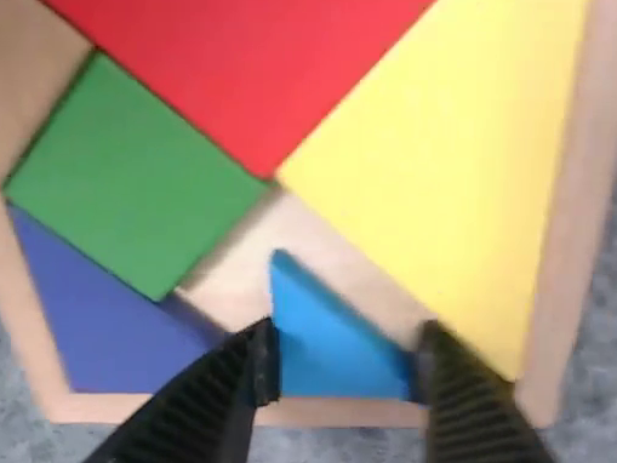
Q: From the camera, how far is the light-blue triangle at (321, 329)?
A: 4.5 inches
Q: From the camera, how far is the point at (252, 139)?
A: 3.8 inches
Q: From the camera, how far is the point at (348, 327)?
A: 4.5 inches
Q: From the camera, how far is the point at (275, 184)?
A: 4.2 inches
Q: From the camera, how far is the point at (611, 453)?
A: 4.6 inches
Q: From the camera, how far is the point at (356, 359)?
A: 4.6 inches
